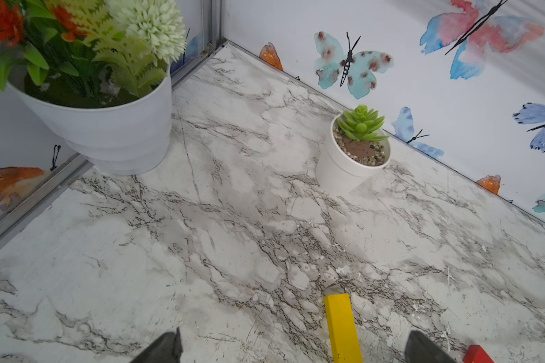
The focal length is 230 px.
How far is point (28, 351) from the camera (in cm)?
20.5
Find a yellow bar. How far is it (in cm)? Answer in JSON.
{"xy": [348, 359], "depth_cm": 25.9}
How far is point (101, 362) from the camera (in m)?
0.215
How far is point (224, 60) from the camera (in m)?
0.431
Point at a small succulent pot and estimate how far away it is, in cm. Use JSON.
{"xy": [352, 160], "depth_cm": 28.8}
